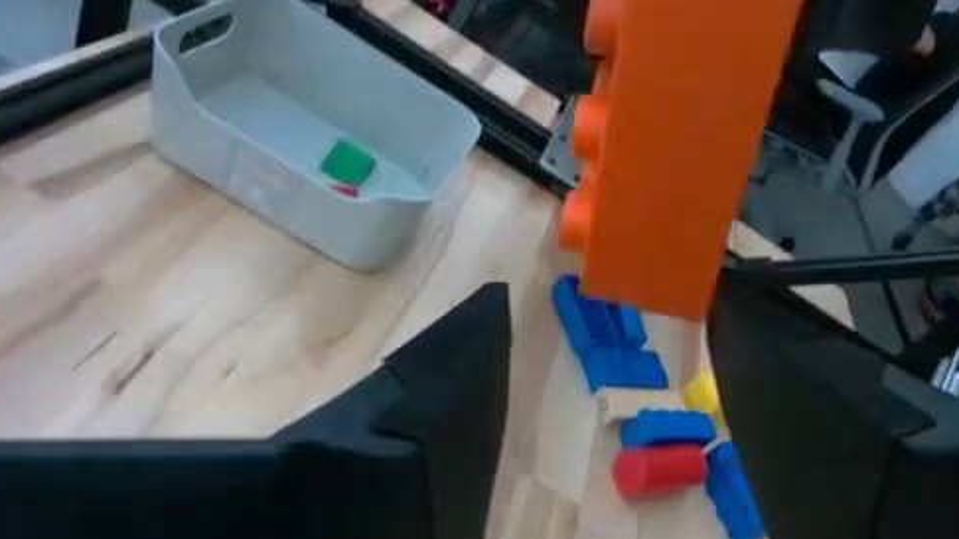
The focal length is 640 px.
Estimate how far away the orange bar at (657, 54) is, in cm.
8.6
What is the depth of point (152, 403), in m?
0.313
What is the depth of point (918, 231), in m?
3.345
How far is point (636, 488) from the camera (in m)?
0.418
